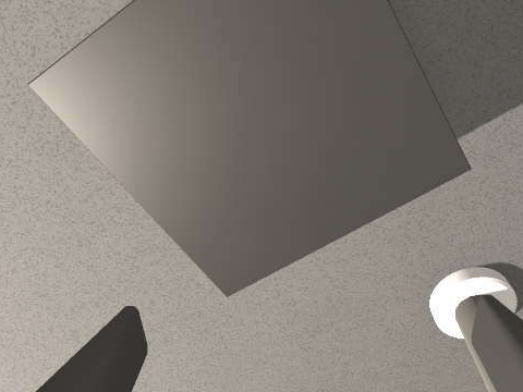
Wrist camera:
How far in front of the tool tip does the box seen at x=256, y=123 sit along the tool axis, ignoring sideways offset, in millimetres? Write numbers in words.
one hundred ninety-one millimetres
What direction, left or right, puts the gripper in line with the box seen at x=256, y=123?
left
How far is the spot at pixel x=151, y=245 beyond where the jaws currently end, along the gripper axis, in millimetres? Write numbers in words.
two hundred ninety-three millimetres
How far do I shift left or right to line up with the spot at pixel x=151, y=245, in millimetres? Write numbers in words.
left: one hundred fifty-two millimetres
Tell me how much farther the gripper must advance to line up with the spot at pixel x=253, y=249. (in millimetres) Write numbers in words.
one hundred ninety-four millimetres
